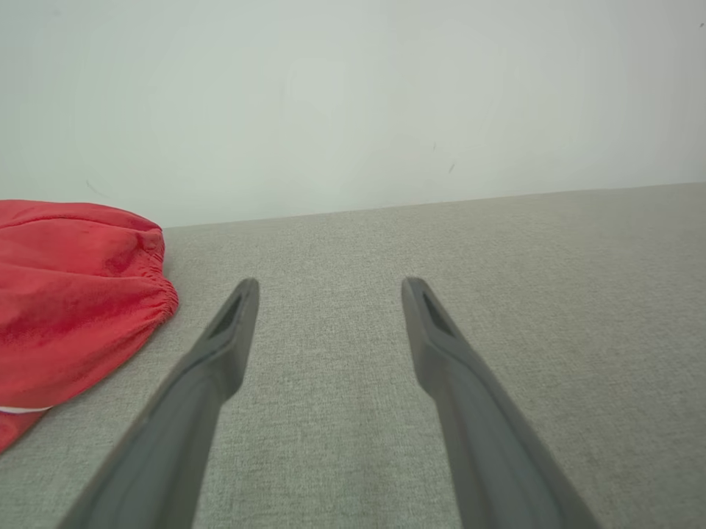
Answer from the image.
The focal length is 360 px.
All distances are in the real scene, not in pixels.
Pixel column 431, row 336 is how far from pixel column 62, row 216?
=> 29.5 cm
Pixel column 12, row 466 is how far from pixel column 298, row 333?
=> 18.2 cm
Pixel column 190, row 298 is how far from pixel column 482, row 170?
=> 52.7 cm
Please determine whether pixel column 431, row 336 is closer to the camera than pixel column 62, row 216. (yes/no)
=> yes
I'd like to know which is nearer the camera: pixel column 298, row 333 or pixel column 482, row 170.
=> pixel column 298, row 333
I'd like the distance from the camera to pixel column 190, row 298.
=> 28.8 cm
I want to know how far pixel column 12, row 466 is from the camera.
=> 17.3 cm
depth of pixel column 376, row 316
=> 26.1 cm
